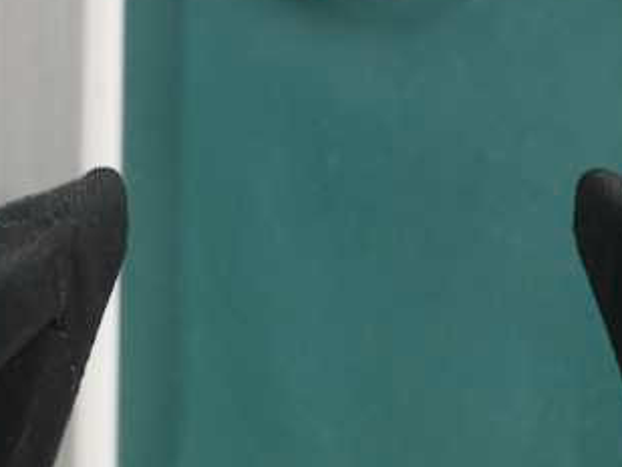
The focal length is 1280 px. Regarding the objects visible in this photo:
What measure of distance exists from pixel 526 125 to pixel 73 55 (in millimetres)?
125

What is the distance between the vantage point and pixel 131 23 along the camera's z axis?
0.355 m

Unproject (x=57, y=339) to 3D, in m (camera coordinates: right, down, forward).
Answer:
(-0.029, 0.012, 0.146)

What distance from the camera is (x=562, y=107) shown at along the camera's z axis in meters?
0.355

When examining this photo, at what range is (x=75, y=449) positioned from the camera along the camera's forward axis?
30.9 centimetres

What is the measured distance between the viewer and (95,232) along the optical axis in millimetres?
154

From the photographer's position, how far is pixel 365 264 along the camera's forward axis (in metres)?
0.353

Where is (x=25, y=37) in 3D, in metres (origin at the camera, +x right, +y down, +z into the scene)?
(-0.079, -0.054, 0.351)

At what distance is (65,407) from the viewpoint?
0.487ft

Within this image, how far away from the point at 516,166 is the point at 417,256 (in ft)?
0.122

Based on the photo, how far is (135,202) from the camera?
353 mm

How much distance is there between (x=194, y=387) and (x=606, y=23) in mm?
153

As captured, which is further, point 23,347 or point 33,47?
point 33,47

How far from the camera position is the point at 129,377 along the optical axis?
0.351 m

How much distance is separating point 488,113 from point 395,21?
0.037 metres

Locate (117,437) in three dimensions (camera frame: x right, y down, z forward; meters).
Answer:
(-0.052, 0.055, 0.350)

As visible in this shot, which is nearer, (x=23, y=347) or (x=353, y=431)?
(x=23, y=347)

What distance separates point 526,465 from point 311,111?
0.113 m

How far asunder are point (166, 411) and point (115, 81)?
93 mm

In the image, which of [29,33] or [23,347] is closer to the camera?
[23,347]

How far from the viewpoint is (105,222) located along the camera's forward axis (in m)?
0.159
